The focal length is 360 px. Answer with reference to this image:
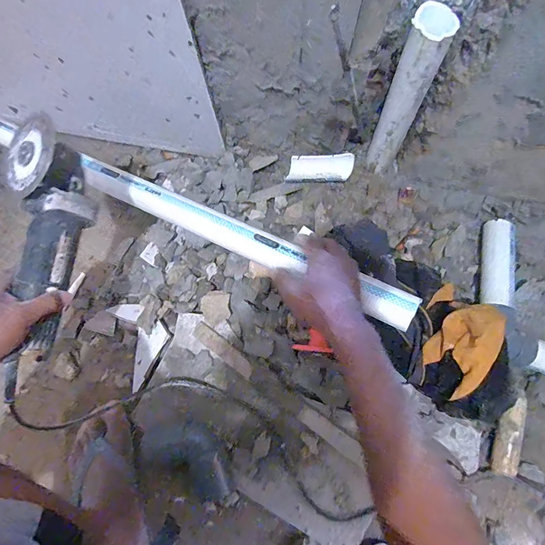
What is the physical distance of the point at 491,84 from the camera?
17.57 inches

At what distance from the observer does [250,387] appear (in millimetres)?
565

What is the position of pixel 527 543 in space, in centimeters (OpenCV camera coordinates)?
(38.0, 40.3, 54.2)

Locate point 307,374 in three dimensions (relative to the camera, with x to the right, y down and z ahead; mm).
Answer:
(54, 155, 553)

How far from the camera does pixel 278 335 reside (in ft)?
1.85

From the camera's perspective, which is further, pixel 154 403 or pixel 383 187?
pixel 383 187

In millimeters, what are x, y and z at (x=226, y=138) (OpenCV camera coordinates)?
(-84, -246, 667)

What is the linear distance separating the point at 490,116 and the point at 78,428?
77.3 centimetres

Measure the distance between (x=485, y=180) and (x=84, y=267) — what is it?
73.9 centimetres

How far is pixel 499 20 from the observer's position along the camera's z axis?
0.38 m

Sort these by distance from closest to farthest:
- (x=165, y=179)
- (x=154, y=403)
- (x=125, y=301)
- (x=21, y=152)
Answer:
(x=21, y=152) → (x=154, y=403) → (x=125, y=301) → (x=165, y=179)

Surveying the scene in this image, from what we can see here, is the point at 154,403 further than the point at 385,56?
Yes

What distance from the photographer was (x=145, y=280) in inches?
25.06

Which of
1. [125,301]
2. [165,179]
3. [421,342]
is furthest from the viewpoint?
[165,179]

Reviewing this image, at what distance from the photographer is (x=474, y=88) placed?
0.46 meters

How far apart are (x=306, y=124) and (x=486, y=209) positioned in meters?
0.38

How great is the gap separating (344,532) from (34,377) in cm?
56.3

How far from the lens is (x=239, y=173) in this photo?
690mm

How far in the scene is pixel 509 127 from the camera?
1.666 feet

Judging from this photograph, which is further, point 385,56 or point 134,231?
point 134,231

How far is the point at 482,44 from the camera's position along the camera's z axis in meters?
0.41

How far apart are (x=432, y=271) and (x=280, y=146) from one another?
13.44 inches

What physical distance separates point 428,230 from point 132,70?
1.813 ft
